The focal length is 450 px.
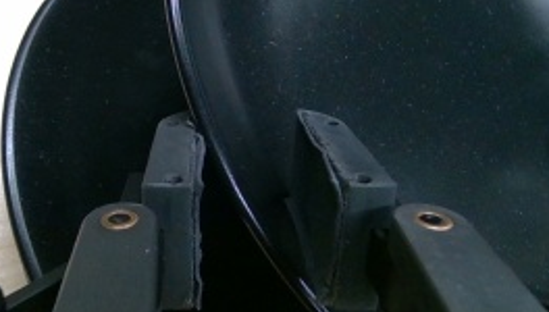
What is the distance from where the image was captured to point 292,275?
3.58 inches

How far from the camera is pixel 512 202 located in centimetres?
17.9

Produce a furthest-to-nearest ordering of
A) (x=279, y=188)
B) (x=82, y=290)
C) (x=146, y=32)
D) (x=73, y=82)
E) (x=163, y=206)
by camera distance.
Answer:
(x=146, y=32), (x=73, y=82), (x=279, y=188), (x=163, y=206), (x=82, y=290)

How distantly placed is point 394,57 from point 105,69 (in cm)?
10.4

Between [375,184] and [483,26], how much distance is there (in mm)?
152

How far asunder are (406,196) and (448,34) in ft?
0.254

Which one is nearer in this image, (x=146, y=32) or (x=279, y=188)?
(x=279, y=188)

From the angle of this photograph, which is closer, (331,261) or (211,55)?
(331,261)

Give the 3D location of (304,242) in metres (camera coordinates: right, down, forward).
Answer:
(0.006, 0.018, 0.095)

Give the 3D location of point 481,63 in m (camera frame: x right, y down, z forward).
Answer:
(0.083, -0.038, 0.194)

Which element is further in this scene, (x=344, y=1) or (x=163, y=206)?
(x=344, y=1)

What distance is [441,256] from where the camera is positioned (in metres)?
0.065

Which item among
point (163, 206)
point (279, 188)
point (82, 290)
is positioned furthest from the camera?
point (279, 188)

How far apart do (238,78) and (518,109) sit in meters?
0.134

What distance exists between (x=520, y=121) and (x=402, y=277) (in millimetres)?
151

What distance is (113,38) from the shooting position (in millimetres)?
149

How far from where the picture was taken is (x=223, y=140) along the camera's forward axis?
3.81 inches

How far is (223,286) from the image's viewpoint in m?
0.114

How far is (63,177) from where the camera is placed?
0.395 feet

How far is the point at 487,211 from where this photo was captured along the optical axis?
6.76 inches

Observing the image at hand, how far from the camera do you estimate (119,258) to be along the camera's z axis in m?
0.060

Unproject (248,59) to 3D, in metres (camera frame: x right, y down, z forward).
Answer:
(-0.007, -0.026, 0.123)

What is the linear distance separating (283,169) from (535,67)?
0.489 feet
